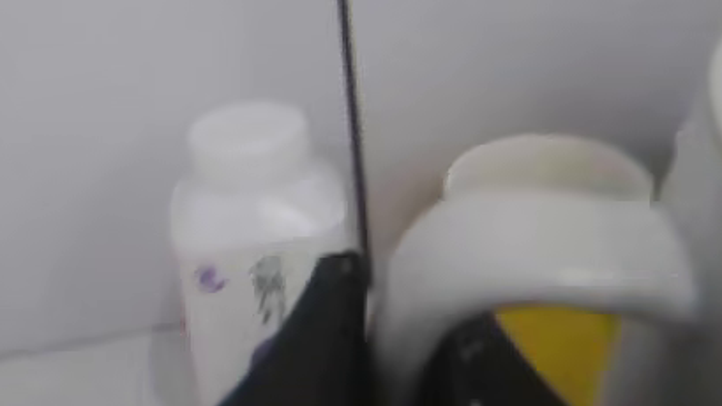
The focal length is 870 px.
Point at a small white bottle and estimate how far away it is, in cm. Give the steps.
Location: (258, 212)
Endpoints: (179, 265), (350, 236)
Size in pixels = sqrt((350 - 179)^2 + (265 - 236)^2) = 173 px
Real size: about 5.5 cm
Depth = focal length * real size / size in pixels = 870 * 5.5 / 173 = 27.7 cm
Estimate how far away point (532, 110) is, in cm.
39.0
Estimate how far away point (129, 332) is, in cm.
37.4
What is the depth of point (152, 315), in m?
0.37
